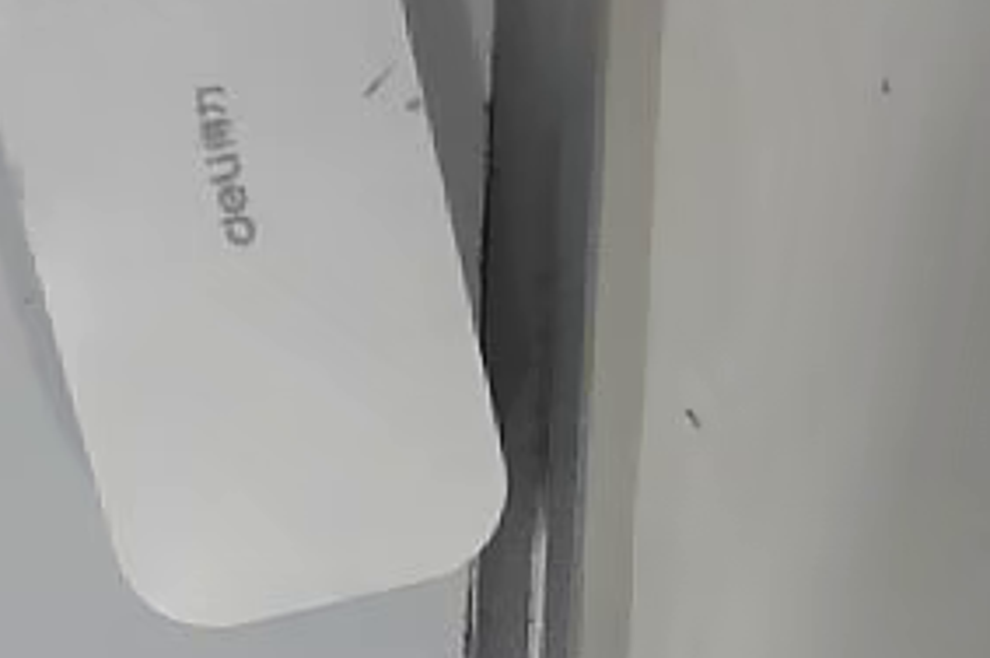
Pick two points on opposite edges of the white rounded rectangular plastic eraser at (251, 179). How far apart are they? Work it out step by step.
Physical size ≈ 6.2 cm
Edge pixels: (28, 231), (427, 139)
Size in the image = √((427 - 28)² + (231 - 139)²) = 409 px
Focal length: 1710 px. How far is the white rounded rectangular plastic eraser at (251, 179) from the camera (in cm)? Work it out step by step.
Depth = focal length · physical size / size in the image = 1710 · 6.2 / 409 = 25.9 cm
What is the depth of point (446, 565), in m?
0.27
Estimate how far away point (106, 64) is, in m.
0.26
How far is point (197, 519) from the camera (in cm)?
26.6
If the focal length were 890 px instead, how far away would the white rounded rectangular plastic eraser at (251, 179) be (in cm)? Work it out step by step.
Depth = focal length · physical size / size in the image = 890 · 6.2 / 409 = 13.5 cm
